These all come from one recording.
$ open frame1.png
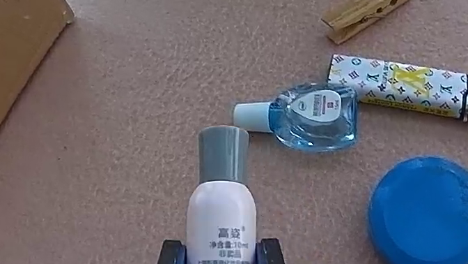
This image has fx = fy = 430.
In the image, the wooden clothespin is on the right.
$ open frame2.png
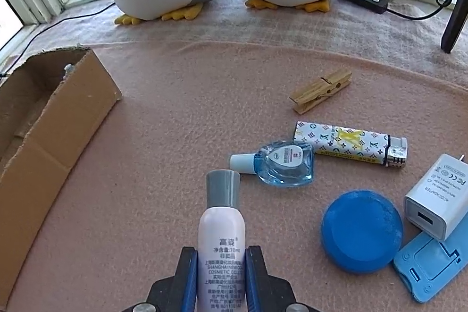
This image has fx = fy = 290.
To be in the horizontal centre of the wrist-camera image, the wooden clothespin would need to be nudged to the left.
